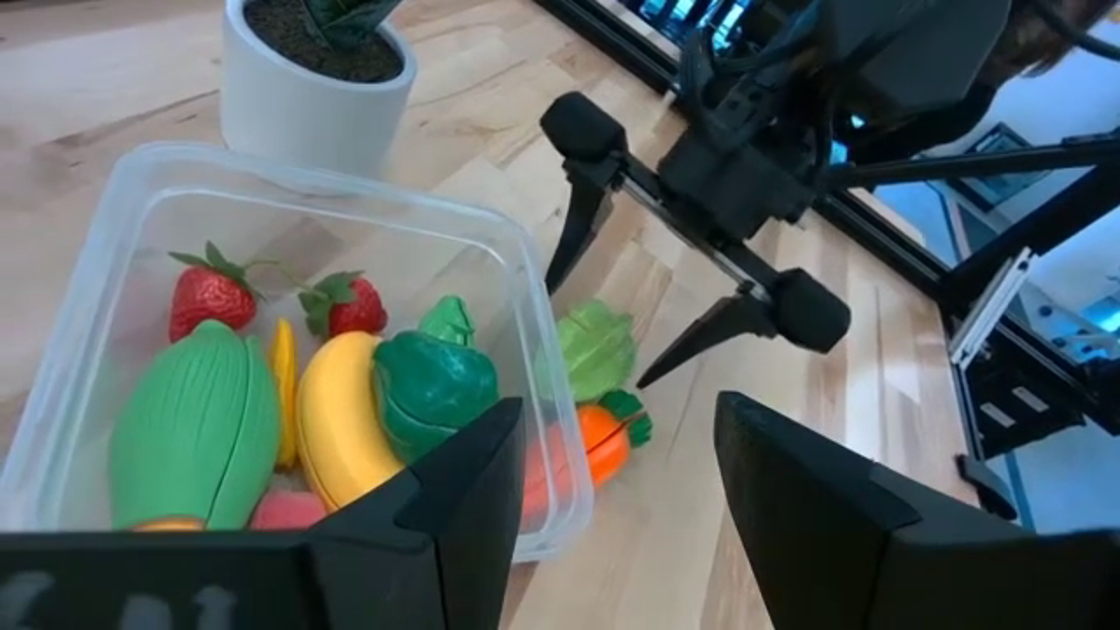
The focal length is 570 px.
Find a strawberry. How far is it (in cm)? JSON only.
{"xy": [343, 308], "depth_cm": 25.6}
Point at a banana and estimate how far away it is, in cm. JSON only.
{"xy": [347, 457], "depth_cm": 21.2}
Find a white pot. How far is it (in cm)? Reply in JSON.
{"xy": [317, 121], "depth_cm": 28.8}
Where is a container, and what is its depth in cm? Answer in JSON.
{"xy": [193, 193], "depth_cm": 22.1}
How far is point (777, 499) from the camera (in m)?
0.080
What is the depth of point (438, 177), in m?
0.388
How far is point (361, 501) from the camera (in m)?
0.065
